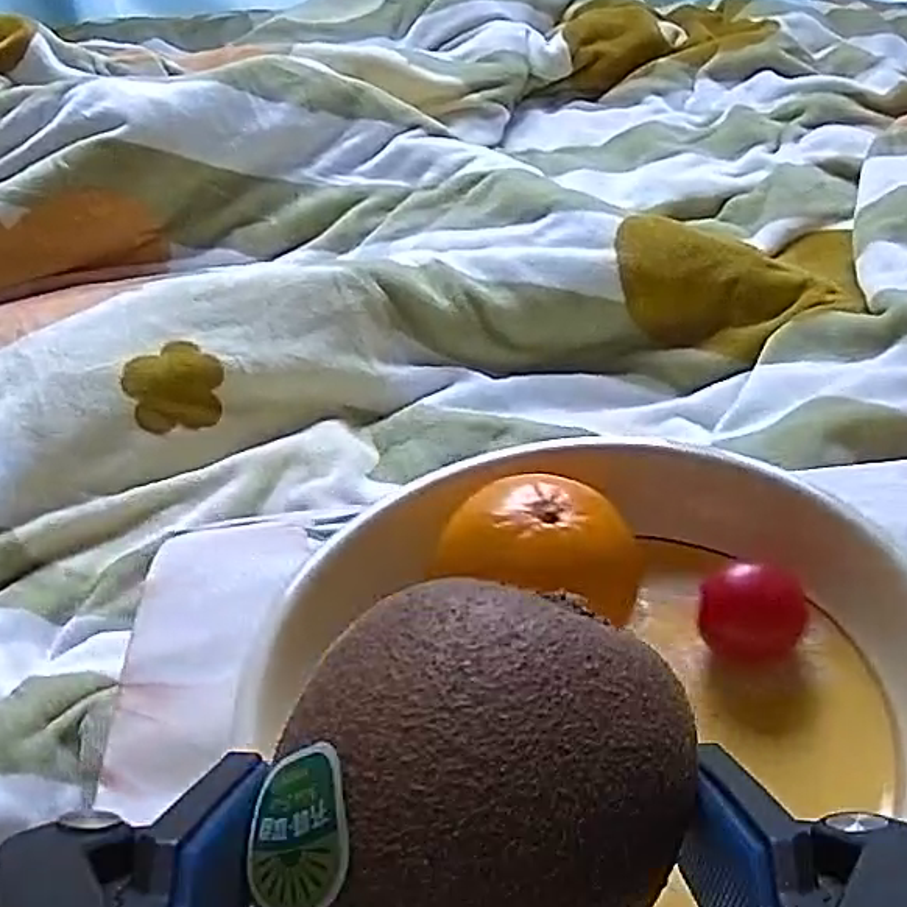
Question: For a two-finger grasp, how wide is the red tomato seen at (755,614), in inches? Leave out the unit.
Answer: 1.3

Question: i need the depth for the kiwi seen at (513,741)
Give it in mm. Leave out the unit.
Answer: 119

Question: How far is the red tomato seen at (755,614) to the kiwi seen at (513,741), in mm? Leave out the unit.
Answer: 208

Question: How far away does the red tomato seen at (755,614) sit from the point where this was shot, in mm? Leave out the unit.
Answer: 313

